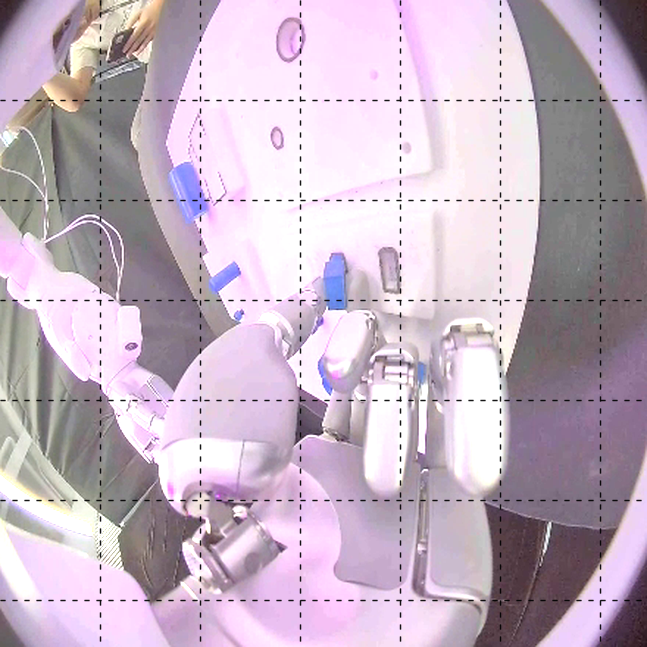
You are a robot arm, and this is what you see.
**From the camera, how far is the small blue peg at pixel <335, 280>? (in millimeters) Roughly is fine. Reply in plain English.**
Roughly 114 mm.

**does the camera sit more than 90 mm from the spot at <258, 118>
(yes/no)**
Yes.

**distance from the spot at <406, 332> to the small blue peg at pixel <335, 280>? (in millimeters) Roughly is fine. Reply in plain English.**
Approximately 62 mm.

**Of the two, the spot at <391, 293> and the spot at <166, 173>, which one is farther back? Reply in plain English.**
My answer is the spot at <166, 173>.

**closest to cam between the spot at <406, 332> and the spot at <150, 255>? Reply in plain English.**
The closer one is the spot at <406, 332>.

